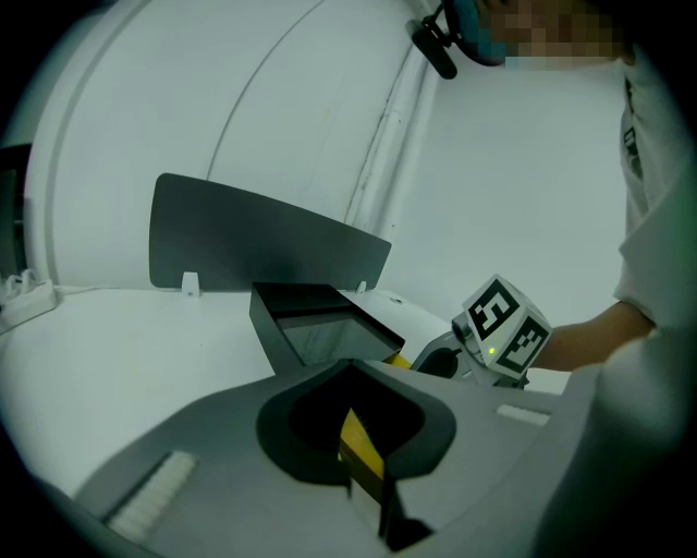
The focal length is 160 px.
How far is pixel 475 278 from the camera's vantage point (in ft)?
2.256

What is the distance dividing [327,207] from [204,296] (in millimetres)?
499

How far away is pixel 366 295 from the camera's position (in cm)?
72.7

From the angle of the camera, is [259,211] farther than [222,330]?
Yes

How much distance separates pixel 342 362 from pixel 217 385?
0.197 m

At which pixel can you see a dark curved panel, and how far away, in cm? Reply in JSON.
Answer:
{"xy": [261, 240], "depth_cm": 36.7}

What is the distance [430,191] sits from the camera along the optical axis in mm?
804

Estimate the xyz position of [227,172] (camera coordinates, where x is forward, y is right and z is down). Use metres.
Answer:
(0.334, -0.326, -0.284)

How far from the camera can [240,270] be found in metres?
0.362

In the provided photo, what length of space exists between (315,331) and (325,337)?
19 millimetres

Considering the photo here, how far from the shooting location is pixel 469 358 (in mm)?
156

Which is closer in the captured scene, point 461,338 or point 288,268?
point 461,338

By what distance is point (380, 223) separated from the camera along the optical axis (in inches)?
31.31

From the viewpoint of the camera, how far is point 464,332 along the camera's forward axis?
0.552 feet

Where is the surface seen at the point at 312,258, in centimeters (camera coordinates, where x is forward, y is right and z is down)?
(49.1, -11.3, -6.1)

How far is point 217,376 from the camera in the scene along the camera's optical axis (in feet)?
0.554

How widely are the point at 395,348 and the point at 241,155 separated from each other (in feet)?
1.978

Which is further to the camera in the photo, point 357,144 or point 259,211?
point 357,144
